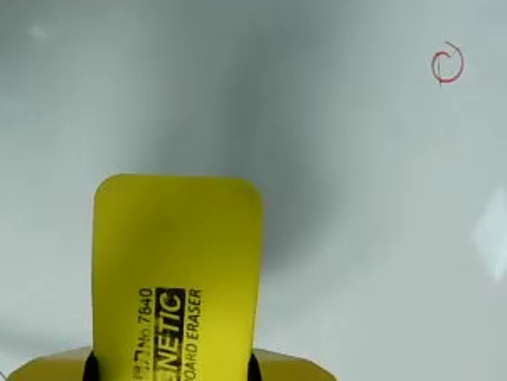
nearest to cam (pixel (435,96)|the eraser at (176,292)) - the eraser at (176,292)
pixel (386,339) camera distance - 7.4 inches
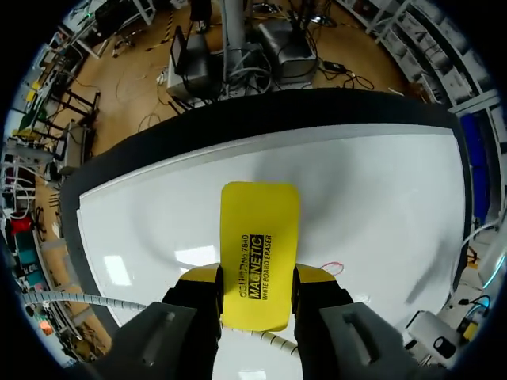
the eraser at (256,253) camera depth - 3.5 inches
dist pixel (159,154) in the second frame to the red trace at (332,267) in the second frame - 9.6 inches
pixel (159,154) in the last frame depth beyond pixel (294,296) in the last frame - 3.6 inches
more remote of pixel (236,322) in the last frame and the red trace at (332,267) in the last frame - the red trace at (332,267) in the last frame
